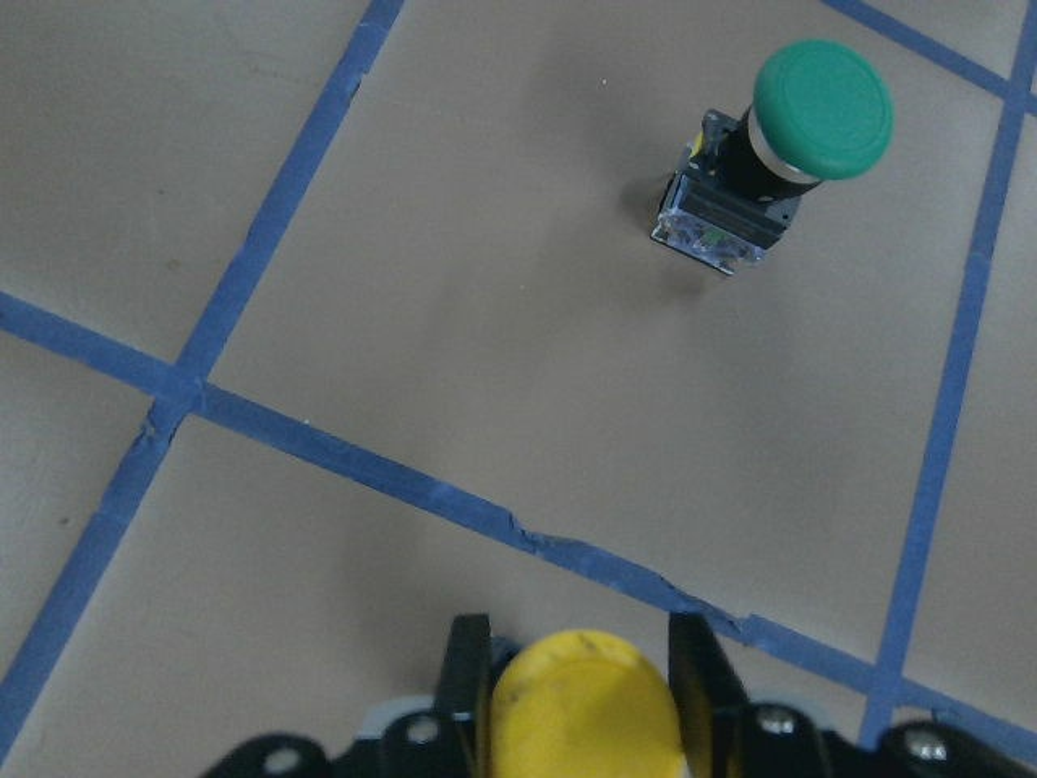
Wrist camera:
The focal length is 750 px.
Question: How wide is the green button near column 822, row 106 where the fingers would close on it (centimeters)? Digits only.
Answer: 3.7

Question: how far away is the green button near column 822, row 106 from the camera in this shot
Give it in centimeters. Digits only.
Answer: 18.8

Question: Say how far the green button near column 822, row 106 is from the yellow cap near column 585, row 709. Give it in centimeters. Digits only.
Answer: 15.3

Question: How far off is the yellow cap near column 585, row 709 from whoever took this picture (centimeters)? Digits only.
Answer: 13.1

